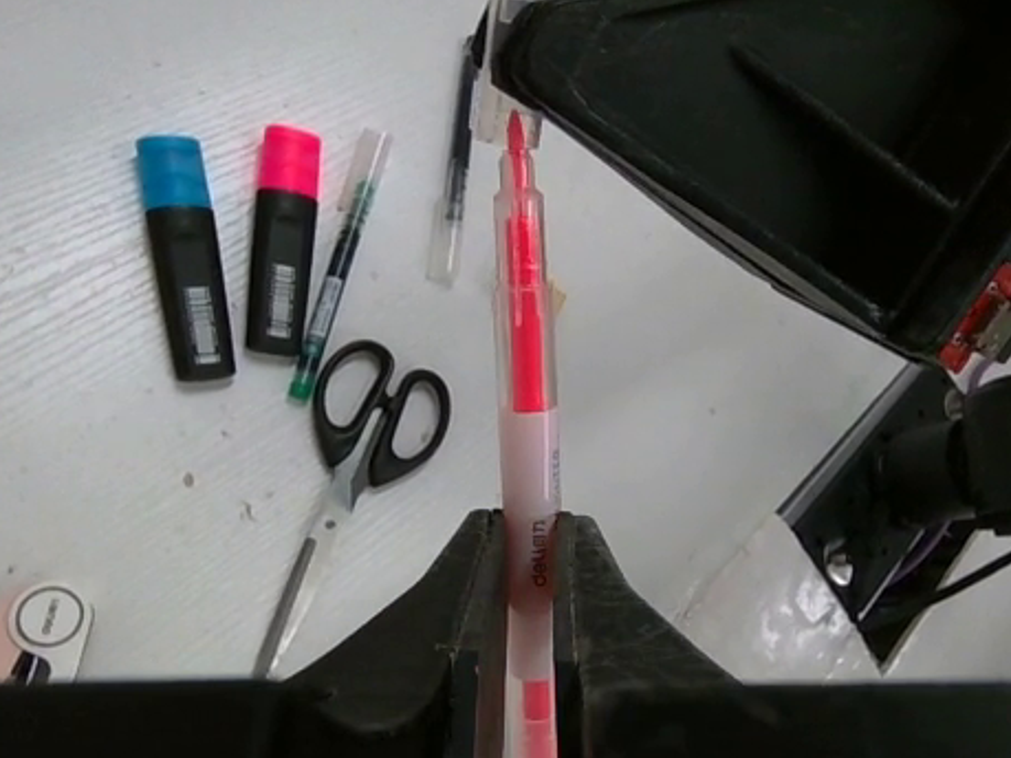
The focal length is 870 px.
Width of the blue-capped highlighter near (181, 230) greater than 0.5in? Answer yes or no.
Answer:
yes
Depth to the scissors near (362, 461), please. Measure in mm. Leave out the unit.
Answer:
393
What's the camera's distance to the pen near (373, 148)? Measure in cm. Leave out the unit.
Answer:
42.7
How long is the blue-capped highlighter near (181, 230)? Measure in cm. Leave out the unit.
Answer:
10.4
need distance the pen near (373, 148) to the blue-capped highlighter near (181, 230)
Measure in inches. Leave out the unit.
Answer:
4.3
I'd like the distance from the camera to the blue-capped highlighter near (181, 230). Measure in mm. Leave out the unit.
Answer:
359
